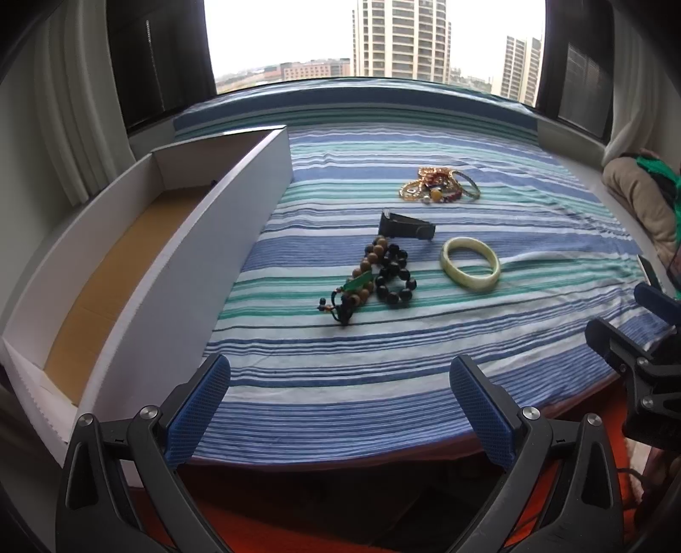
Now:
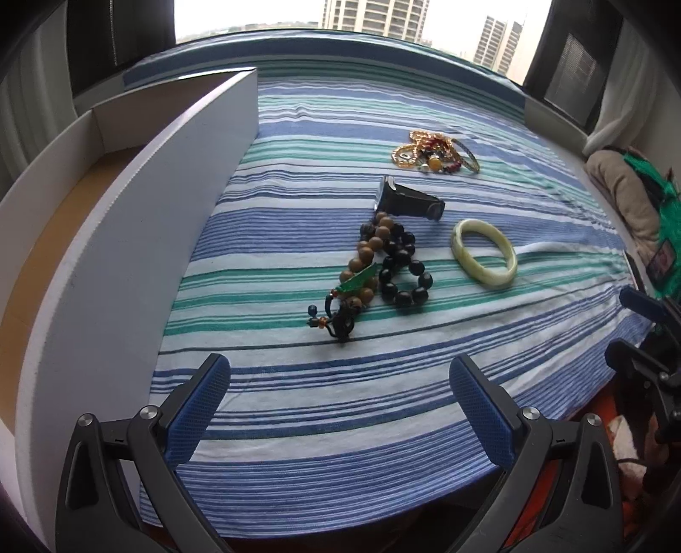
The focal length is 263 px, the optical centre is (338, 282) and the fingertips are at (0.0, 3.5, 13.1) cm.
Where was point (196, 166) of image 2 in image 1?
[244, 206]
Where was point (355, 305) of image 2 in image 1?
[354, 300]
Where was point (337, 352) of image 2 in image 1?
[339, 332]
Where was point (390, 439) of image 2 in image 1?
[372, 396]
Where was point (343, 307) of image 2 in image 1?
[344, 300]
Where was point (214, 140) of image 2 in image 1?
[256, 188]
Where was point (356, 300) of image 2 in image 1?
[355, 297]
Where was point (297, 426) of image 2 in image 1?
[304, 380]
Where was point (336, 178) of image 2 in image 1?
[352, 213]
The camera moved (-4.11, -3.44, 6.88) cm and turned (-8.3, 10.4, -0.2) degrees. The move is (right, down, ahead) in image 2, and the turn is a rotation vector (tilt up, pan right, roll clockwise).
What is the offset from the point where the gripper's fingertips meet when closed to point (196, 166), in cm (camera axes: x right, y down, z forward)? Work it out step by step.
Same point in image 1: (244, 206)
Lens distortion: too large to triangulate
Depth by eye ≈ 17.1 cm
Right of the camera ≈ -11.1 cm
Down from the camera ≈ -9.2 cm
From the fingertips = (right, down, depth) − fingertips = (-11.1, -9.2, 17.1) − (0.0, 3.5, 13.1) = (-11.1, -12.7, 4.0) cm
Between the fingers? no
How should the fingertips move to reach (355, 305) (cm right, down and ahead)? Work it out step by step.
Same point in image 1: (354, 300)
Lens distortion: small
Corrected for the turn = (354, 300) rotated by (8.3, -10.4, 0.2) degrees = (306, 262)
Parallax in x = 306 − 355 = -49 px
Pixels from centre = 306 − 338 = -32 px
Depth = (focal length × move right − pixels from centre × move ahead) ÷ parallax = (263 × (-4.11) − (-32) × 6.88) ÷ (-49) = (-1080.93 − (-220.16)) ÷ (-49) = -860.77 ÷ (-49) = 17.6 cm
Right of the camera = (x − centre x) × depth ÷ focal length = (355 − 338) × 17.6 ÷ 263 = 1.1 cm
Down from the camera = (y − centre y) × depth ÷ focal length = (305 − 282) × 17.6 ÷ 263 = 1.5 cm
From the fingertips = (right, down, depth) − fingertips = (1.1, 1.5, 17.6) − (0.0, 3.5, 13.1) = (1.1, -2.0, 4.5) cm
Between the fingers? no
